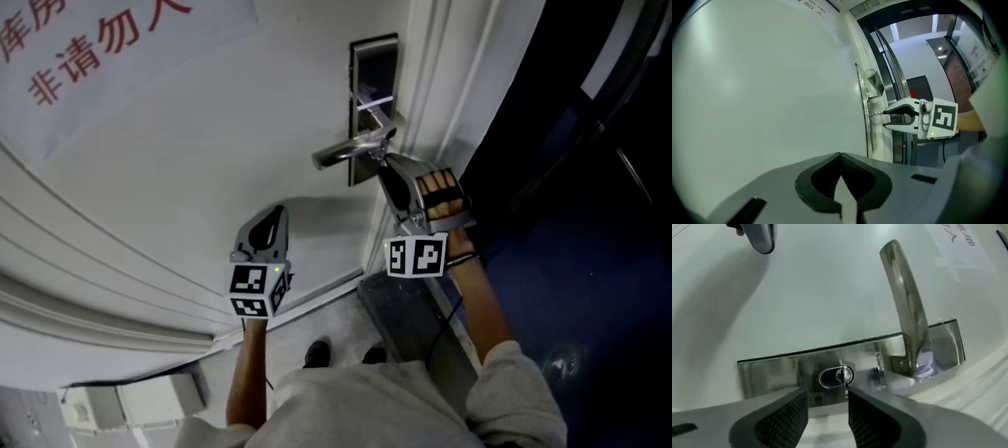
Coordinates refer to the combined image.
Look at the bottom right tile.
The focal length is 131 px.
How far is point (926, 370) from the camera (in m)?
0.092
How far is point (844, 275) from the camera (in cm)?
18.0
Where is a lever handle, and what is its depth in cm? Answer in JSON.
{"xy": [903, 303], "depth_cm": 10.6}
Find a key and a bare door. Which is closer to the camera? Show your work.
Key: at (837, 377), depth: about 14.4 cm
Bare door: at (712, 307), depth: about 17.3 cm
Comparison: 14.4 < 17.3
Closer to the camera: key
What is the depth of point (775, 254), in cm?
18.8
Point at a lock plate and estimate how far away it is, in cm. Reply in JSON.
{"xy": [774, 370], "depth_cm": 15.0}
